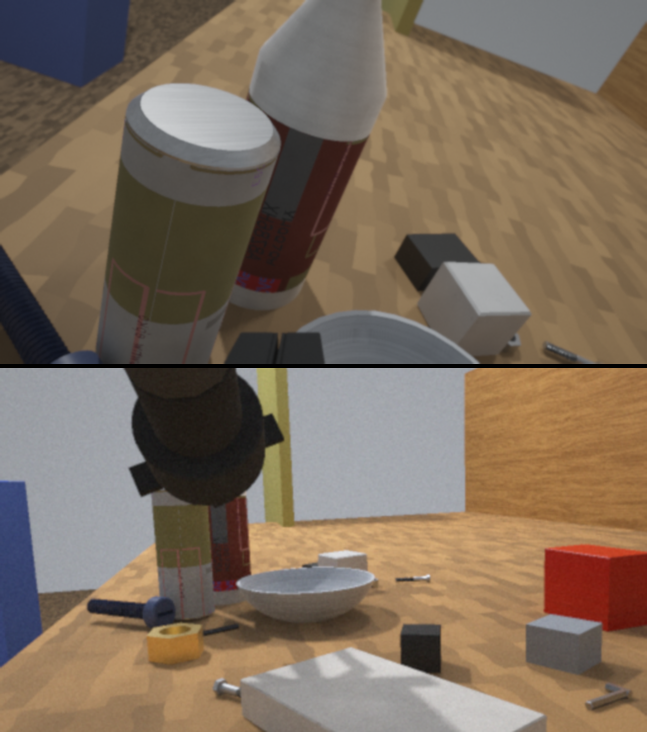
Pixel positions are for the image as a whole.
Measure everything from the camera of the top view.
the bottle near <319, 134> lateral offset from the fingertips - Right by 0.007 m.
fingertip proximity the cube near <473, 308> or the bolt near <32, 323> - The bolt.
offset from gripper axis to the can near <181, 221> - Left by 0.037 m, up by 0.019 m.
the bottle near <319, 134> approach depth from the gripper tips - 0.113 m.
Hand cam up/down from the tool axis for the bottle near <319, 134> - Up.
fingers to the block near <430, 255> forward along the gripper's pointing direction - 0.223 m.
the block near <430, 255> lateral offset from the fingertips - Right by 0.086 m.
